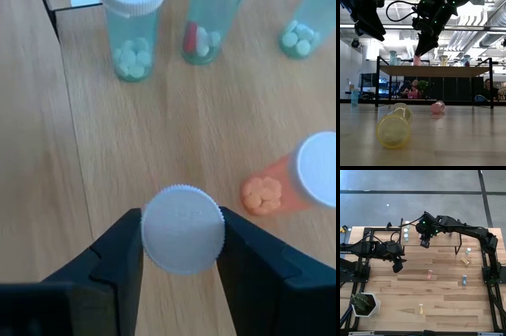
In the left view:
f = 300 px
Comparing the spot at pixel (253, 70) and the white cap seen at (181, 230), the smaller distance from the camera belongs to the white cap seen at (181, 230).
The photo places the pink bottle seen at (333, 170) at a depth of 103 mm.
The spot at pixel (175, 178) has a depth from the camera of 160 mm.
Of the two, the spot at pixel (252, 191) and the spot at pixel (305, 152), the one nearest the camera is the spot at pixel (305, 152).
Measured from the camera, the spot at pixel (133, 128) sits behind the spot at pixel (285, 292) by 104 mm.
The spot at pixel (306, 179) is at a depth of 102 mm.
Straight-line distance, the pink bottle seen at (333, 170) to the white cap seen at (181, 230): 55 mm.
